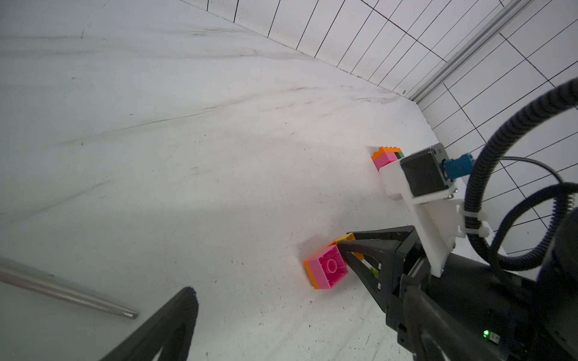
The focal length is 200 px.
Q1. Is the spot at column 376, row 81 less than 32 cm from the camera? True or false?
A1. false

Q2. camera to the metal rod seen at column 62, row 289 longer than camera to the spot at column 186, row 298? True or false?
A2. true

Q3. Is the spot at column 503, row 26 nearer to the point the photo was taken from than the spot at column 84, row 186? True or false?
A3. false

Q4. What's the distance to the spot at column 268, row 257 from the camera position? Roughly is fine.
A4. 22 cm

